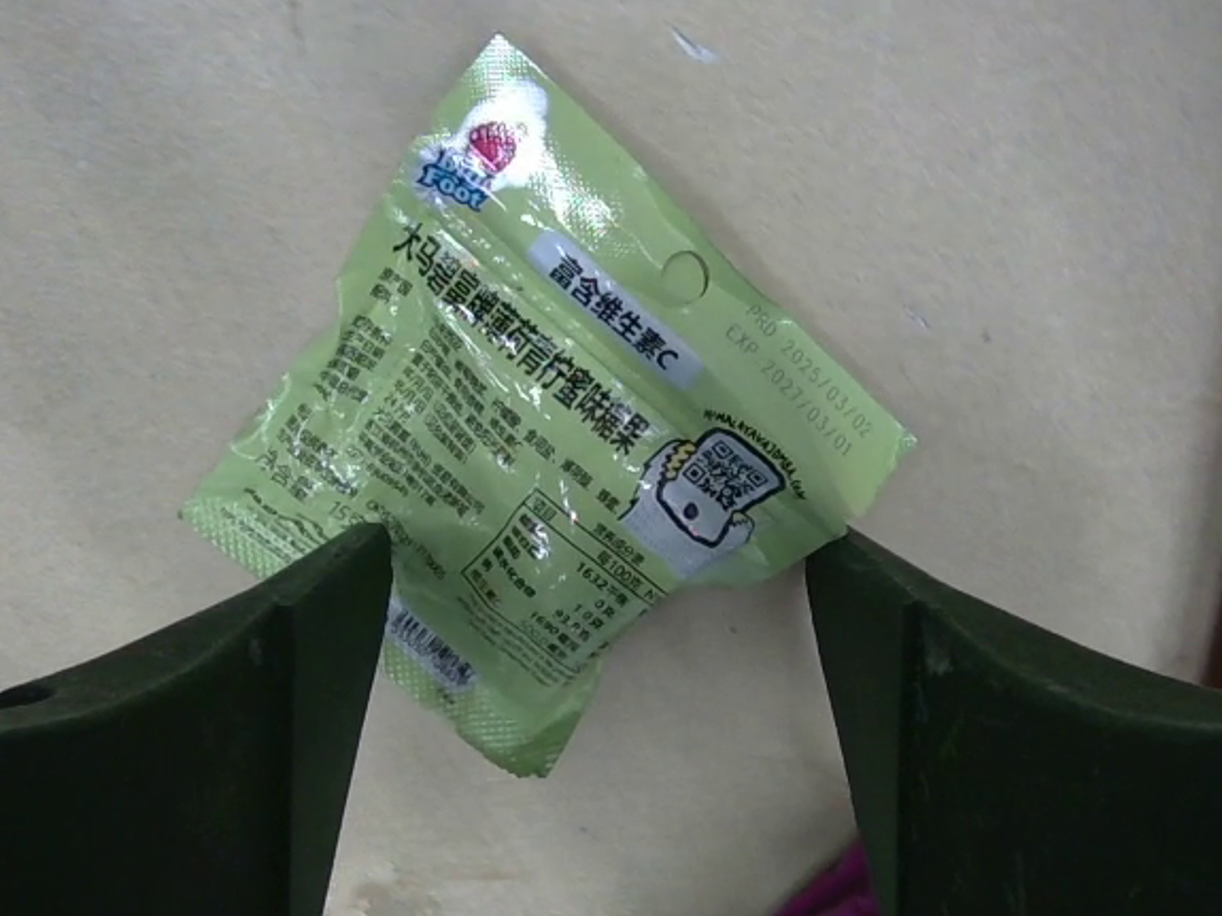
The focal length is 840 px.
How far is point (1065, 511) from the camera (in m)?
0.146
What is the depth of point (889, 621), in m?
0.107
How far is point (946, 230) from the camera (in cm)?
13.0
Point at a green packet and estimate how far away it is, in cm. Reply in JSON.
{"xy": [581, 421], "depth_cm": 13.4}
